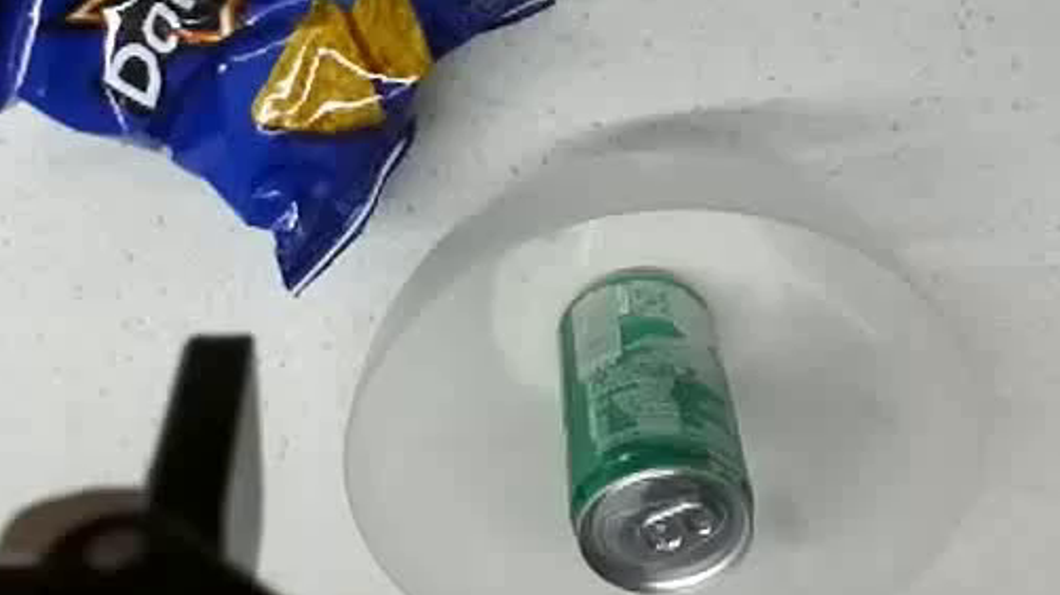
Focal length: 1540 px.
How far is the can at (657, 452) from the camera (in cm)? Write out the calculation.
True span ≈ 11.2 cm
Edge pixels: (646, 270), (666, 592)
Apparent span = √((666 - 646)² + (592 - 270)²) = 323 px
Depth = focal length · true span / apparent span = 1540 · 11.2 / 323 = 53.4 cm
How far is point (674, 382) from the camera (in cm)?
49.3
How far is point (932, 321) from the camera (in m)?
0.55
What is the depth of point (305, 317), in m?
0.57
